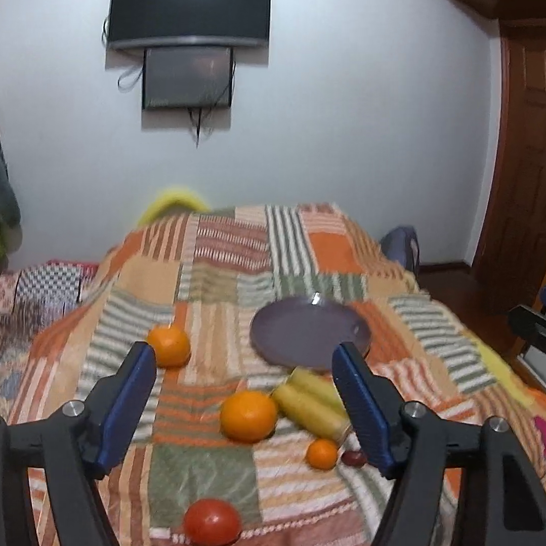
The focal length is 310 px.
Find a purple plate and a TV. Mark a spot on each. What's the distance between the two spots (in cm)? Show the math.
Purple plate: pixel (296, 331), depth ≈ 49.3 cm
TV: pixel (181, 78), depth ≈ 114.5 cm
Difference in the image plane ≈ 98.5 cm
Depth difference = 114.5 − 49.3 = 65.2 cm
Total distance = √(difference in the image plane² + depth difference²) = √(98.5² + 65.2²) = 118.1 cm
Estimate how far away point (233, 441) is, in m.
0.303
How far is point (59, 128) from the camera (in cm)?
118.6
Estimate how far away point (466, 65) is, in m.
1.341
